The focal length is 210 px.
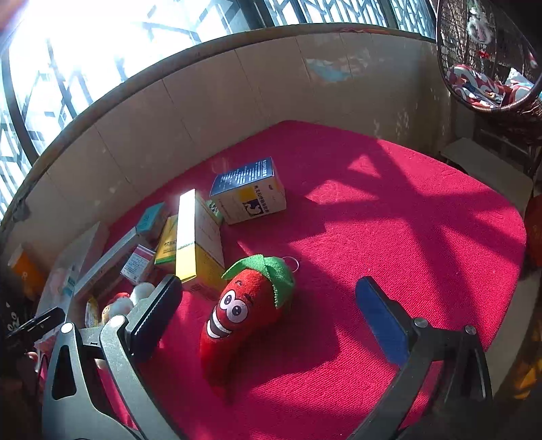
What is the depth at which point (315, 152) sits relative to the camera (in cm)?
33.0

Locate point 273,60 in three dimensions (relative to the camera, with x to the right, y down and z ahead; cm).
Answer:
(1.5, -44.1, 44.6)

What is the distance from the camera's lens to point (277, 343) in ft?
0.464

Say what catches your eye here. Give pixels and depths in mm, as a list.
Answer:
- blue-white box [249,194]: 237 mm
- red chili plush [244,311]: 131 mm

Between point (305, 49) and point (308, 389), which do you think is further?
point (305, 49)

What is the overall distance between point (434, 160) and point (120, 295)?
0.435 m

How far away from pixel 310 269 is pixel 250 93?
48.3cm

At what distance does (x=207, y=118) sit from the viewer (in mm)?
460

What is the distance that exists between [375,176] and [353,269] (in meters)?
0.136

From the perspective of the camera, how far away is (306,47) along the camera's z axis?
1.500ft

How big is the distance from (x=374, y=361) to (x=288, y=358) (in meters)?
0.063

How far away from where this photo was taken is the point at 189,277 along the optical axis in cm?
14.8

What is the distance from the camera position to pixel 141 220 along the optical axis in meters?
0.320

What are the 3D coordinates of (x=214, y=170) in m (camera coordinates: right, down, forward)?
(-0.115, -0.109, 0.426)

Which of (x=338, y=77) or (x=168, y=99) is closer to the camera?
(x=168, y=99)

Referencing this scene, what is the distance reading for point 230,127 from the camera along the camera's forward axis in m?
0.497

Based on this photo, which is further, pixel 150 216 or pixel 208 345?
pixel 150 216

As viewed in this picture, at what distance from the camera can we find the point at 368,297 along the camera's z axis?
0.305ft
